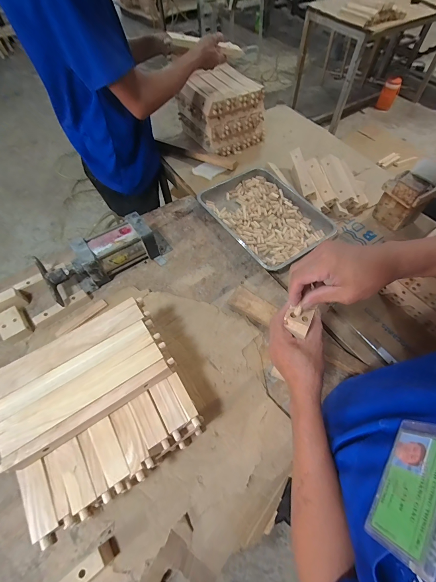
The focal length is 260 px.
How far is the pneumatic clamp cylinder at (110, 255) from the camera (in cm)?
69.9
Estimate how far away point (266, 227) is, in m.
0.837
